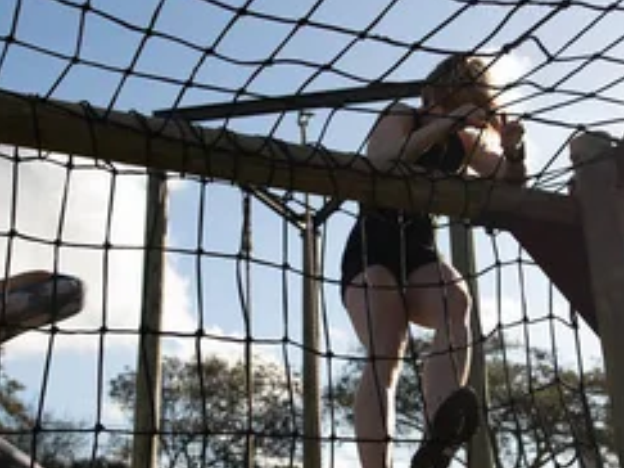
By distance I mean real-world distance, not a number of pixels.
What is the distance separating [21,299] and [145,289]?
67 centimetres

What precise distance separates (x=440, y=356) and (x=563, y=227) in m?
0.49

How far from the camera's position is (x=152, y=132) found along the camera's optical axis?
153 cm

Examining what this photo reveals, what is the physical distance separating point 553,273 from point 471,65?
0.48 meters

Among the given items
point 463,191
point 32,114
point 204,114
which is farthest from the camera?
point 204,114

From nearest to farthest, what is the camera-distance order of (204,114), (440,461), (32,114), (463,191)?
(32,114) → (463,191) → (440,461) → (204,114)

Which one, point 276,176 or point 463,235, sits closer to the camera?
point 276,176

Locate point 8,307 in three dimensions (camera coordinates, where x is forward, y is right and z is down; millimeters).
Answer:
(2345, -811, 197)

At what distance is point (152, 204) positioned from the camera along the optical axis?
3110 millimetres

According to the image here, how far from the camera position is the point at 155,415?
2.37 m

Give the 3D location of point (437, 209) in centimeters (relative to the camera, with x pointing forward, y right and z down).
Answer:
(171, 24, -5)

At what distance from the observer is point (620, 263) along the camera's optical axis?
66.0 inches

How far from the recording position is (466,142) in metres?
2.23

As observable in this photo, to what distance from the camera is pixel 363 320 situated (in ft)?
7.35

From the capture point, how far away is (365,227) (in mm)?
2286

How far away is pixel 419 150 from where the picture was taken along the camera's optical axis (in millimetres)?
1893

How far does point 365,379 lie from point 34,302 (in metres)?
0.91

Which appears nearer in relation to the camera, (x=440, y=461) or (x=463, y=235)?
(x=440, y=461)

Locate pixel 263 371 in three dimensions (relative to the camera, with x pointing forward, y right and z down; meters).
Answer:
(12.93, -0.72, 2.02)

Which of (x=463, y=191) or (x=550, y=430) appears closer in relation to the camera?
(x=463, y=191)

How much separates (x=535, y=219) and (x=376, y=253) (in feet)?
1.87

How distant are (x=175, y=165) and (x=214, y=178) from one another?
0.26 feet

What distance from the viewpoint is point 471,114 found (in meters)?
1.84
